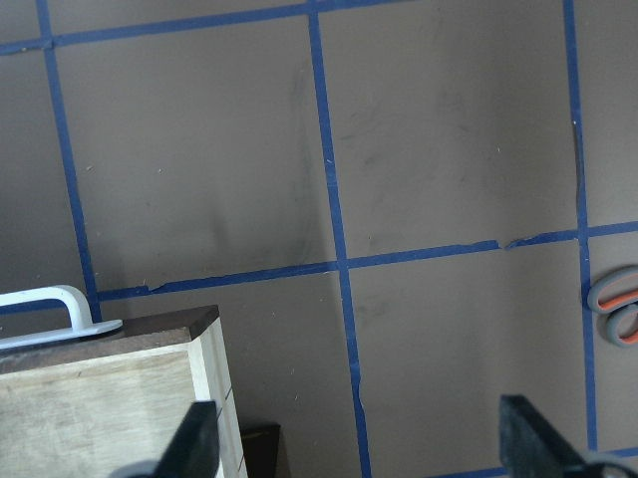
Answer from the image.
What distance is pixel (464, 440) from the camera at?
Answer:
Around 47.8 centimetres.
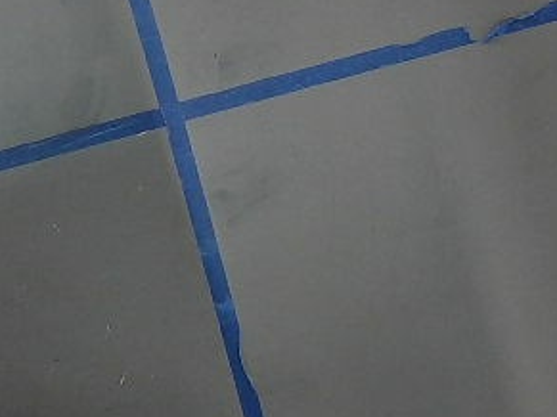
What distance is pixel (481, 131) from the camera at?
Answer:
Around 45.6 centimetres.
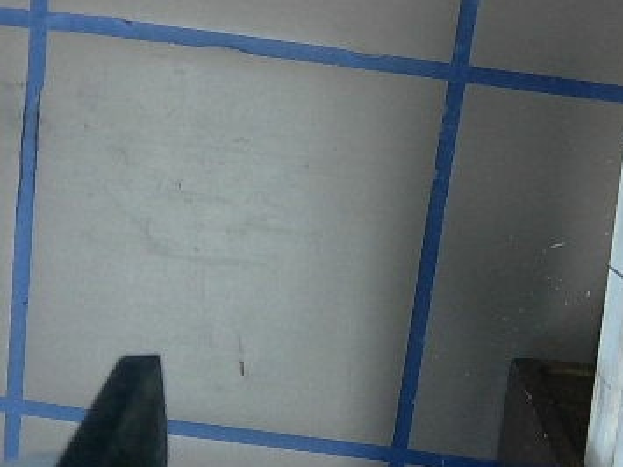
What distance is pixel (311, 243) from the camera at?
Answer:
Around 48.2 centimetres.
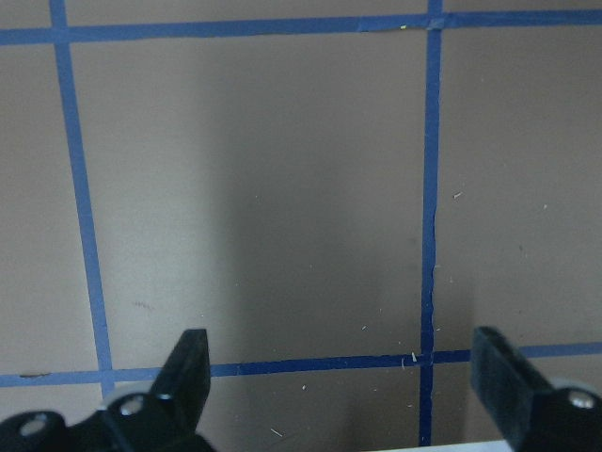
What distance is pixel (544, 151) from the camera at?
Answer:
Around 30.5 centimetres.
